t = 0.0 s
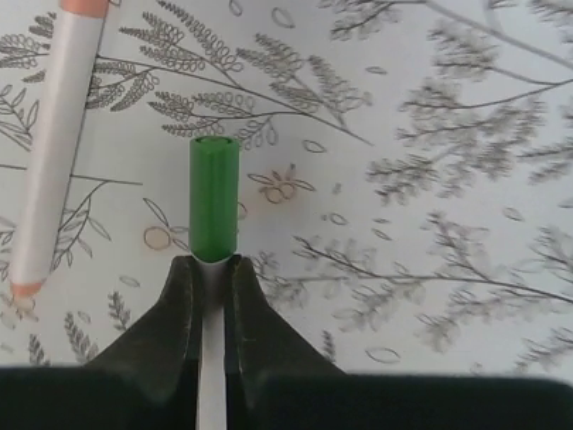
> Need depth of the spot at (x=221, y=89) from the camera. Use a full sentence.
From the lens, the spot at (x=221, y=89) is about 15.7 centimeters away.
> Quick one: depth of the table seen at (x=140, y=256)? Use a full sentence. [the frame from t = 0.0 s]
Along the camera's viewing axis, the table seen at (x=140, y=256) is 17.7 centimeters out.
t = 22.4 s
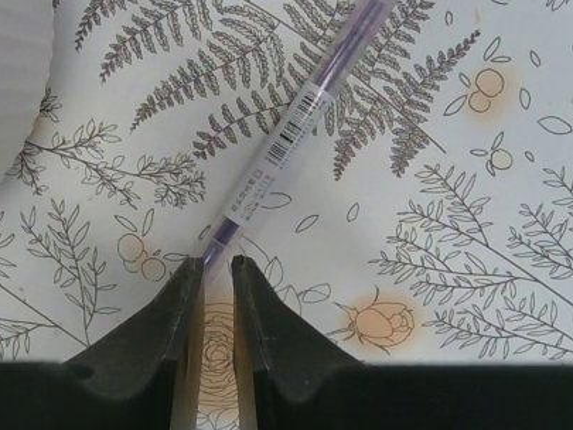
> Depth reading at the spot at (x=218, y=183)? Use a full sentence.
As far as I can tell, the spot at (x=218, y=183) is 17.9 centimeters from the camera.
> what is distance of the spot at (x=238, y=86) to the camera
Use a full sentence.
The spot at (x=238, y=86) lies at roughly 17.3 centimeters from the camera.
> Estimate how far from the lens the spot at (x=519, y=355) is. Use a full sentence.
The spot at (x=519, y=355) has a depth from the camera of 19.6 centimeters.
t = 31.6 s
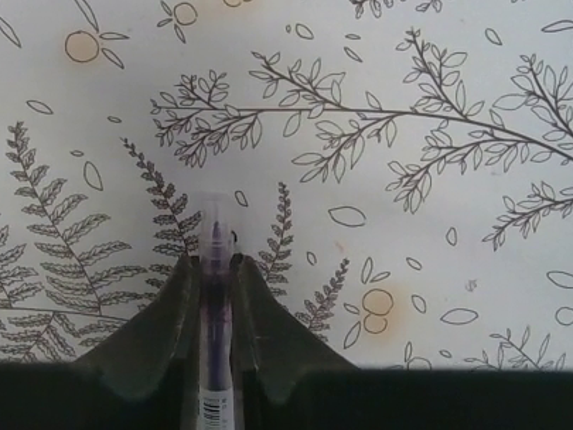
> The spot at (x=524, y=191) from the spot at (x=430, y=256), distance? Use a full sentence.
In the real scene, the spot at (x=524, y=191) and the spot at (x=430, y=256) are separated by 3.1 centimeters, point to point.
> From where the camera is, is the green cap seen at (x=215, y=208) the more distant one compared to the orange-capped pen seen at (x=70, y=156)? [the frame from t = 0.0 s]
no
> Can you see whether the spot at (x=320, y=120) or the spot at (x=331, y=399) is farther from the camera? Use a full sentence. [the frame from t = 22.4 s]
Of the two, the spot at (x=320, y=120) and the spot at (x=331, y=399), the farther is the spot at (x=320, y=120).
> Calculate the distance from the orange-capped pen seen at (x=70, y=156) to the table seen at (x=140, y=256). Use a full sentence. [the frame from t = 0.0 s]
As the crow flies, the orange-capped pen seen at (x=70, y=156) to the table seen at (x=140, y=256) is 3.9 centimeters.
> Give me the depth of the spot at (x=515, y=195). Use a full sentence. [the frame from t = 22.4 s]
Relative to the camera, the spot at (x=515, y=195) sits at a depth of 18.4 centimeters.
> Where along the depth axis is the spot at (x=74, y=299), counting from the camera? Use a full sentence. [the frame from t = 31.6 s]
The spot at (x=74, y=299) appears at a camera distance of 14.9 centimeters.
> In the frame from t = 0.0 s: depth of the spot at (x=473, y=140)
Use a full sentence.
Seen from the camera, the spot at (x=473, y=140) lies at a depth of 16.1 centimeters.
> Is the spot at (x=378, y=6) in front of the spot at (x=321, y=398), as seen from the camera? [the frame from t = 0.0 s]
no
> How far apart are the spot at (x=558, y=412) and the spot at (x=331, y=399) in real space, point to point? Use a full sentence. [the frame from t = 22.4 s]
A string stretched from the spot at (x=558, y=412) to the spot at (x=331, y=399) would measure 1.5 centimeters.
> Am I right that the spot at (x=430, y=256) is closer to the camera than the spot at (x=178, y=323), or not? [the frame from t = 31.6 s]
no
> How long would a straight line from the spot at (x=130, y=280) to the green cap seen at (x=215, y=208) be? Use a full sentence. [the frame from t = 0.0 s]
The green cap seen at (x=215, y=208) lies at a distance from the spot at (x=130, y=280) of about 6.1 centimeters.
